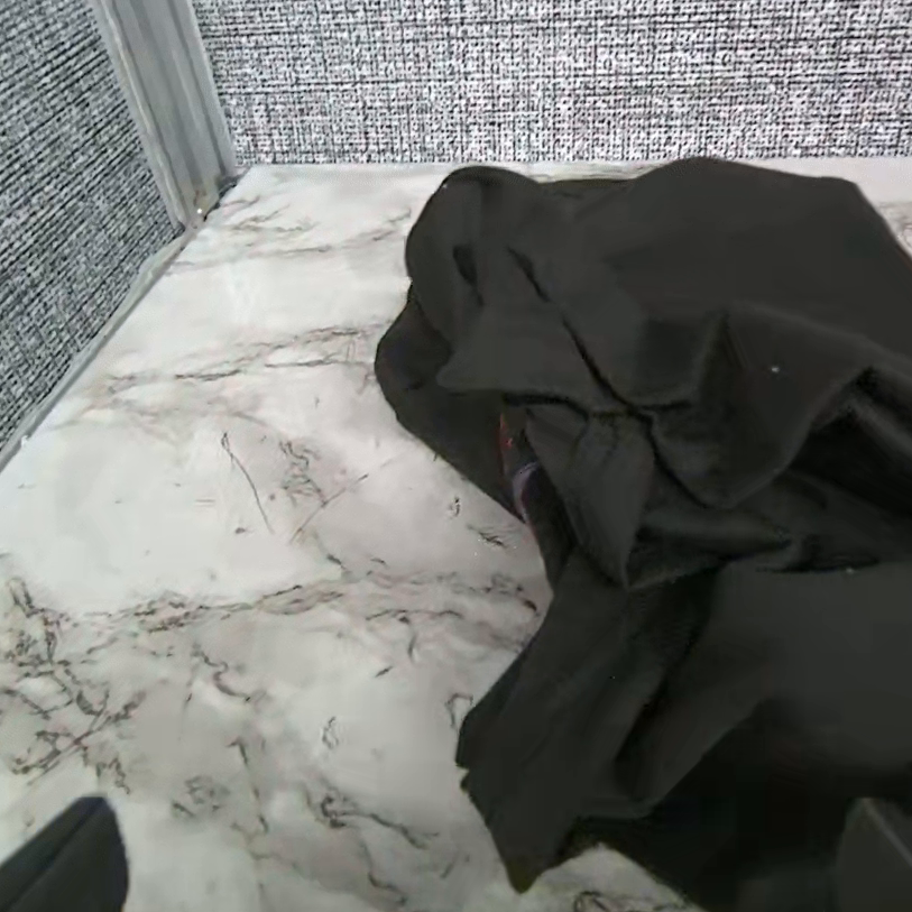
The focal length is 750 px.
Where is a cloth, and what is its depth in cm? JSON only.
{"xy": [878, 577], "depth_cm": 14.4}
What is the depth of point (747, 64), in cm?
46.1
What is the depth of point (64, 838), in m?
0.083
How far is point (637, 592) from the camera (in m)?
0.169
